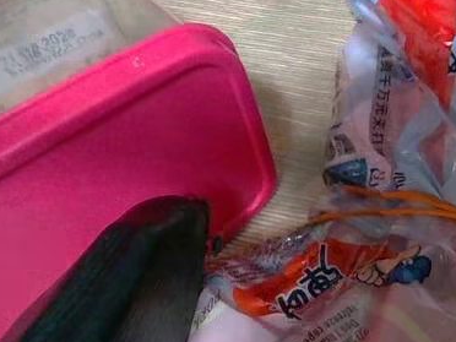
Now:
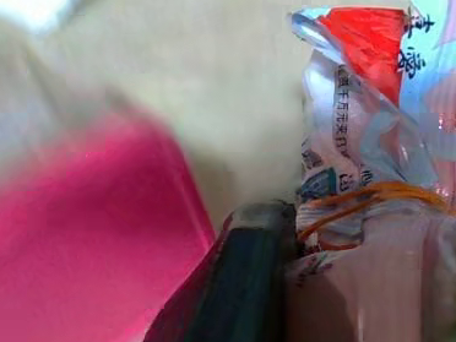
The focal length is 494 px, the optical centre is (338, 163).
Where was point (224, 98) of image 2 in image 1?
[291, 25]
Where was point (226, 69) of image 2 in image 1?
out of view
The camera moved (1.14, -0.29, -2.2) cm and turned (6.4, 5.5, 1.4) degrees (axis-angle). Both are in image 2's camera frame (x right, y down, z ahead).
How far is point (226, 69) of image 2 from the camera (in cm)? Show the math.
Match in image 1: out of view, so can't triangulate
Estimated depth ≈ 21.8 cm
